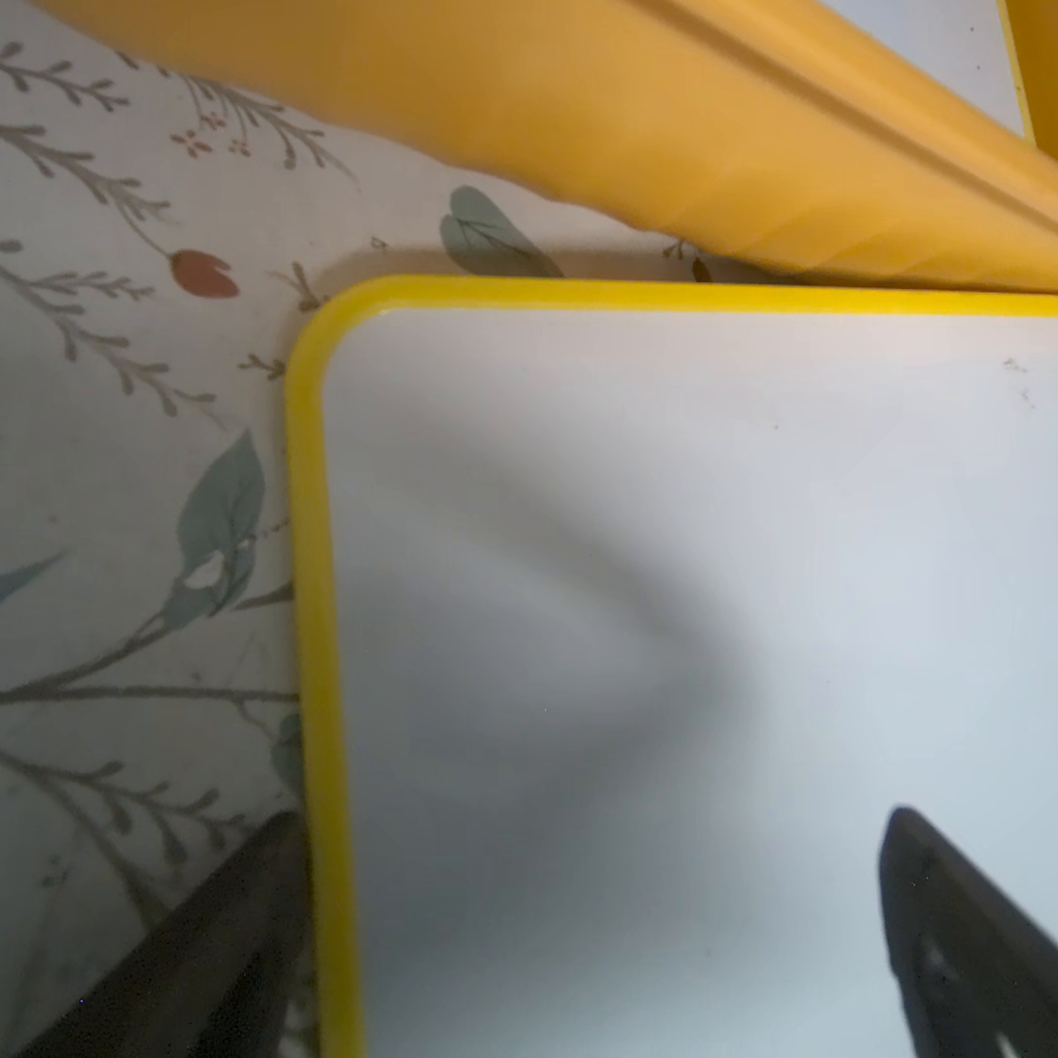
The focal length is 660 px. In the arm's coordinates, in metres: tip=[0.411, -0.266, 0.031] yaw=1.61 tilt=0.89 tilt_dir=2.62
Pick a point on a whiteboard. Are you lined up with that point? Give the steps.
Whiteboard: pixel (757, 577)
Where the gripper would land if lowered straight down: (530, 818)
Error right in the picture ≈ 0.041 m
Error up in the picture ≈ 0.038 m
Picture right, in the arm's axes = (cos(yaw), sin(yaw)) = (cos(1.61), sin(1.61)) = (-0.039, 0.999)
Picture up, in the arm's axes = (-sin(yaw), cos(yaw)) = (-0.999, -0.039)
Move = error right × picture right + error up × picture up = 0.041 × (-0.039, 0.999) + 0.038 × (-0.999, -0.039) = (-0.040, 0.039) m
Goal = tip + move = (0.411, -0.266) + (-0.040, 0.039) = (0.371, -0.227) m
Distance to move = √((-0.040)² + 0.039²) = 0.056 m
Lined up (within 0.02 m)? 0.056 ≥ 0.02, so no
